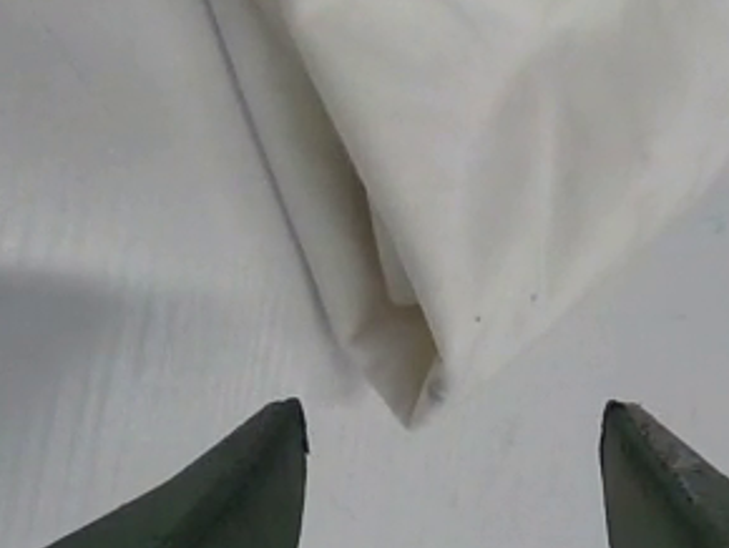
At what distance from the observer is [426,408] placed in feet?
0.694

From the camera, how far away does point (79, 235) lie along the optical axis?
182 mm

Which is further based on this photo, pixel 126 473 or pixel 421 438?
pixel 421 438

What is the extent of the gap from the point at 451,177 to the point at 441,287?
2.3cm

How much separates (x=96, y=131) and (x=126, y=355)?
1.62 inches

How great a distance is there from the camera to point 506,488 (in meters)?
0.259

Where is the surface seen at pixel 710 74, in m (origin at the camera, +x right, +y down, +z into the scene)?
(0.092, -0.053, 0.257)

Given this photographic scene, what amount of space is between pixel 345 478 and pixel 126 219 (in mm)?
78

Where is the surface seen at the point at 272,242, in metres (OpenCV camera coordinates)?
(-0.018, -0.006, 0.207)

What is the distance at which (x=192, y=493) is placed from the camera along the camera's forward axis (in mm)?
107

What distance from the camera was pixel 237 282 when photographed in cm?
20.2

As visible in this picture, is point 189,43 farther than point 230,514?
Yes

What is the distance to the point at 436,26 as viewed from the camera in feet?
0.650

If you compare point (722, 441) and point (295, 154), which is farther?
point (722, 441)

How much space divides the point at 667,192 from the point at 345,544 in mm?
116

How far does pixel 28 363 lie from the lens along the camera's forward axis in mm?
177

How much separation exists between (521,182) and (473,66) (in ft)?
0.087

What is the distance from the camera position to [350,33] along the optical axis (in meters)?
0.184

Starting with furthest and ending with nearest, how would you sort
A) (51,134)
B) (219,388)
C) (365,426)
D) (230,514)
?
1. (365,426)
2. (219,388)
3. (51,134)
4. (230,514)

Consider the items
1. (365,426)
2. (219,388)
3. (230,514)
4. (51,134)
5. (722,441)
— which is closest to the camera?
(230,514)

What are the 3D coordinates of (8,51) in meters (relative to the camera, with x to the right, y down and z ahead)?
(-0.059, -0.037, 0.172)

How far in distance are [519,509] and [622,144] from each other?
10.1cm

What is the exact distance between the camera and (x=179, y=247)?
19.4 centimetres
